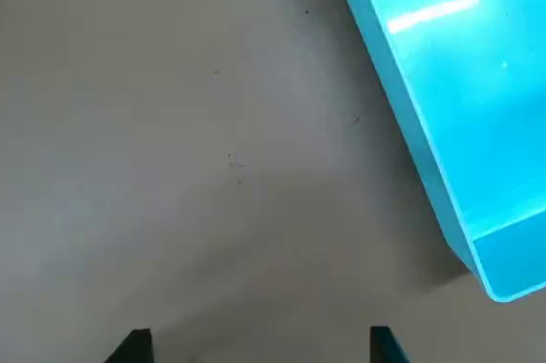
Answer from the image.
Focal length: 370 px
Prompt: If I want the fingers aimed exactly at the blue box at [479, 53], how do I shift them without going forward? Roughly is fine. Answer in a sentence.
Response: Pointing the fingers straight at the blue box at [479, 53] calls for a shift of 190 mm right and 169 mm up.

Prompt: Compute the distance along the gripper's forward axis from the finger tips to the blue box at [479, 53]. Roughly is fine. Answer in a sentence.
Response: Counting only the direction the gripper points, the blue box at [479, 53] is ahead of the jaw tips by 208 mm.

